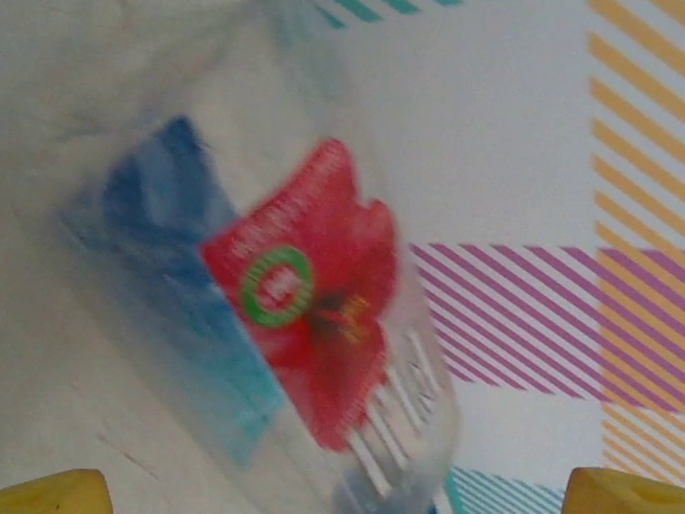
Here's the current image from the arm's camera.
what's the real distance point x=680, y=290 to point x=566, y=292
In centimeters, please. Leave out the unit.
4
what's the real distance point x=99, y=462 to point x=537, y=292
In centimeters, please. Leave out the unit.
17
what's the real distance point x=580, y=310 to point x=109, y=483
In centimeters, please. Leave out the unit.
17
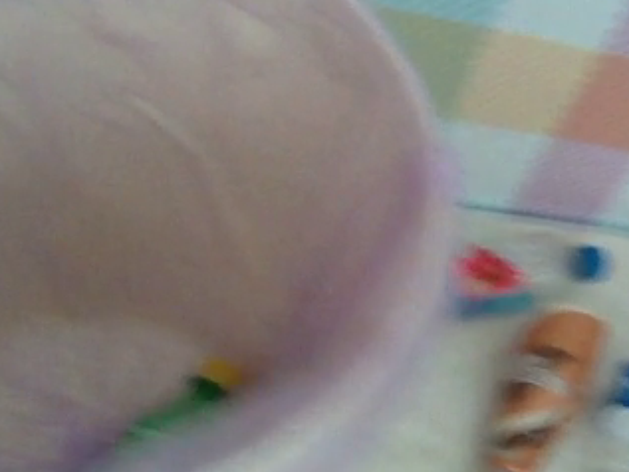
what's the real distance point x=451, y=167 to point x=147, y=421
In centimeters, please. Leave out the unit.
29
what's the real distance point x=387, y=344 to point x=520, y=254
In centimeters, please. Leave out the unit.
45
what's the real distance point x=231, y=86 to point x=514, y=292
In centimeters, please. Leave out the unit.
29
